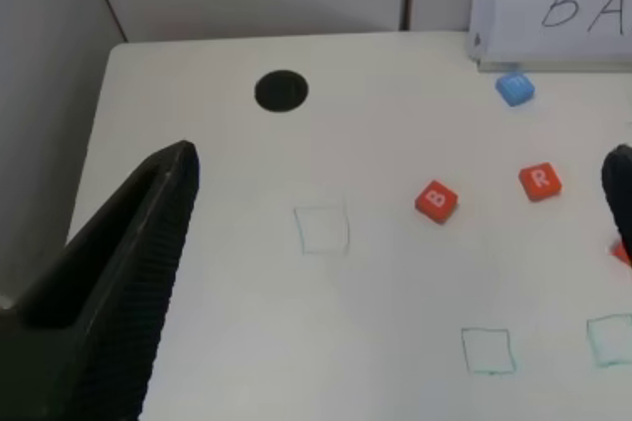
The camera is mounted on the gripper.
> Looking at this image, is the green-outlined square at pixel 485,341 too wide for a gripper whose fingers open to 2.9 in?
No
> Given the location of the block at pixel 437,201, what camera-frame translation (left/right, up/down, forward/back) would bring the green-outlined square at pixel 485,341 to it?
Left 1.4 in; up 4.7 in; forward 1.9 in
